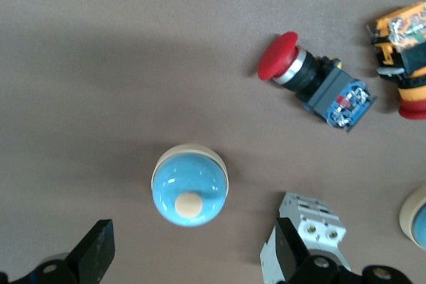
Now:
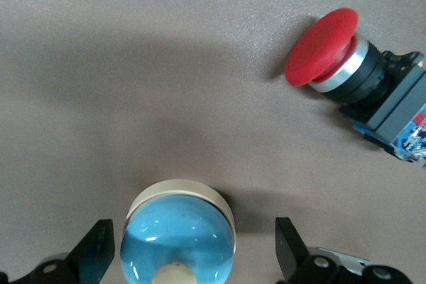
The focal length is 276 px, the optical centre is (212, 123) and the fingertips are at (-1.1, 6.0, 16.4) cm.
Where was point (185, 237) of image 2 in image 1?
[195, 178]
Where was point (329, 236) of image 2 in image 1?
[293, 184]
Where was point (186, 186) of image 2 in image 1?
[194, 147]
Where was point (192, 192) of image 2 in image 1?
[199, 151]
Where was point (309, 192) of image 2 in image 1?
[279, 153]
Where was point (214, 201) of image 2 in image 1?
[214, 157]
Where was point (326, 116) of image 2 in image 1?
[287, 99]
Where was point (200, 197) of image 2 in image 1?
[204, 155]
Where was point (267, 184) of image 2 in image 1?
[249, 147]
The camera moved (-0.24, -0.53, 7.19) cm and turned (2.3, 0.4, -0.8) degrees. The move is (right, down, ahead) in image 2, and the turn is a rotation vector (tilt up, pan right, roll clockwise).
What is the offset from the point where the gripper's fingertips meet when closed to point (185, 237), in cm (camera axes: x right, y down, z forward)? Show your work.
In image 1: (195, 178)
Lens distortion: small
Corrected for the turn = (195, 178) rotated by (-2.3, -0.4, 0.8) degrees = (192, 189)
Parallax in y = 189 - 237 = -48 px
Pixels from centre = 189 - 123 = 66 px
Depth = (focal length * move down - pixels from centre * move ahead) / parallax = (276 * (-0.53) - 66 * 7.19) / (-48) = (-146.28 - 474.54) / (-48) = -620.82 / (-48) = 12.9 cm
Right of the camera = (x - centre x) * depth / focal length = (185 - 212) * 12.9 / 276 = -1.3 cm
Down from the camera = (y - centre y) * depth / focal length = (237 - 123) * 12.9 / 276 = 5.3 cm
Offset = (right, down, depth) - fingertips = (-1.3, 5.3, 12.9) - (-1.1, 6.0, 16.4) = (-0.2, -0.7, -3.5) cm
Would the fingertips close on that exact spot? maybe
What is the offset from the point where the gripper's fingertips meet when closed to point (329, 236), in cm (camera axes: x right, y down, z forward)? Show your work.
In image 1: (293, 184)
Lens distortion: small
Corrected for the turn = (293, 184) rotated by (-2.3, -0.4, 0.8) degrees = (291, 197)
Parallax in y = 197 - 236 = -39 px
Pixels from centre = 197 - 123 = 74 px
Depth = (focal length * move down - pixels from centre * move ahead) / parallax = (276 * (-0.53) - 74 * 7.19) / (-39) = (-146.28 - 532.06) / (-39) = -678.34 / (-39) = 17.4 cm
Right of the camera = (x - centre x) * depth / focal length = (329 - 212) * 17.4 / 276 = 7.4 cm
Down from the camera = (y - centre y) * depth / focal length = (236 - 123) * 17.4 / 276 = 7.1 cm
Offset = (right, down, depth) - fingertips = (7.4, 7.1, 17.4) - (-1.1, 6.0, 16.4) = (8.5, 1.1, 1.0) cm
Would the fingertips close on that exact spot? no
